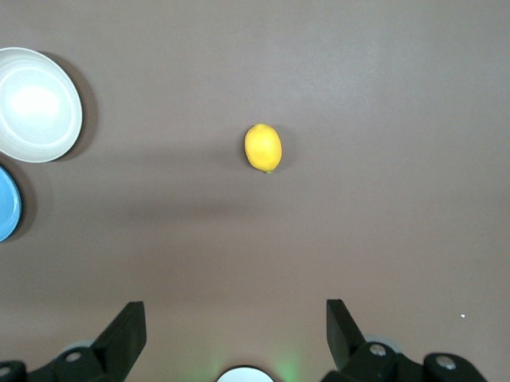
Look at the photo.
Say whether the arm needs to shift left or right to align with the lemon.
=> Right
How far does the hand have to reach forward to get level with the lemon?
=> Around 14.8 inches
